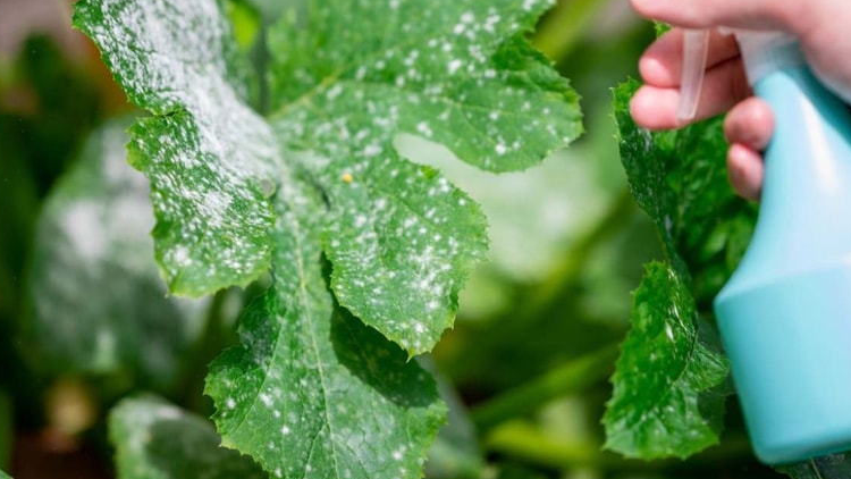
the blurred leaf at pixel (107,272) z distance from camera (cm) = 79
